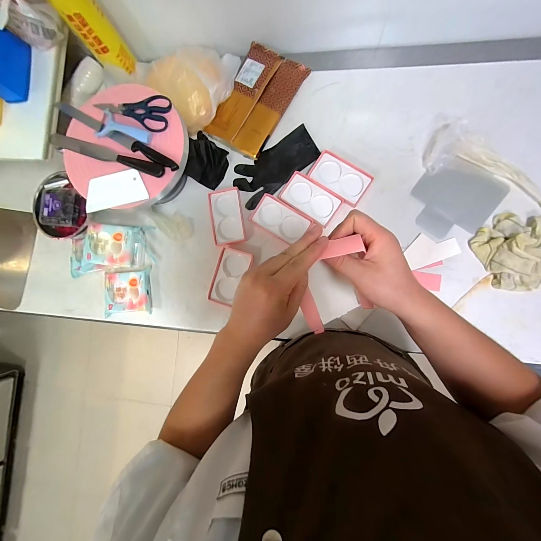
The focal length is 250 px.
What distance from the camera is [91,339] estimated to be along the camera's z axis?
1623 millimetres

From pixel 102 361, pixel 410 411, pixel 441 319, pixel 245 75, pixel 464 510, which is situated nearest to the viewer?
pixel 464 510

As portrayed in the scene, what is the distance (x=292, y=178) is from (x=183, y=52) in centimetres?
41.5

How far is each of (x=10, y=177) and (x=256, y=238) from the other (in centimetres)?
85.0

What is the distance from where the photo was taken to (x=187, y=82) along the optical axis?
61.4 cm

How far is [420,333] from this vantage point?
0.299 metres

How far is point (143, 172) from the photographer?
0.557 m

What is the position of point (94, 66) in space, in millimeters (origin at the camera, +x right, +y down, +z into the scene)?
(-503, -581, 709)

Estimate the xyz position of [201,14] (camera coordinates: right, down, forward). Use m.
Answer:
(-0.174, -0.644, 0.625)

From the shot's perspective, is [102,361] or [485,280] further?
[102,361]

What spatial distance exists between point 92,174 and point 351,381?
2.230 feet

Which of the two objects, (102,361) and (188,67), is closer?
(188,67)

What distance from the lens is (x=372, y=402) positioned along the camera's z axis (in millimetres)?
267

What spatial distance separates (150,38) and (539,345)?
4.076 ft

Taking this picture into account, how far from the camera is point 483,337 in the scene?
297mm

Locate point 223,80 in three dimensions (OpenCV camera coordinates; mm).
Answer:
(-120, -483, 632)

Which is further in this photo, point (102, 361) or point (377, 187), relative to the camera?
point (102, 361)

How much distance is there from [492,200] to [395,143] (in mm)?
265

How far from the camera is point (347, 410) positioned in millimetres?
262

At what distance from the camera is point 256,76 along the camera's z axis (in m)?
0.663

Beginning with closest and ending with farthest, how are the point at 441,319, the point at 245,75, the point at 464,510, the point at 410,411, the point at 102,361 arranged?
1. the point at 464,510
2. the point at 410,411
3. the point at 441,319
4. the point at 245,75
5. the point at 102,361

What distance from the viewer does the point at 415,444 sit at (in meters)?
0.214

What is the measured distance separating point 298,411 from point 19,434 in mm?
2428
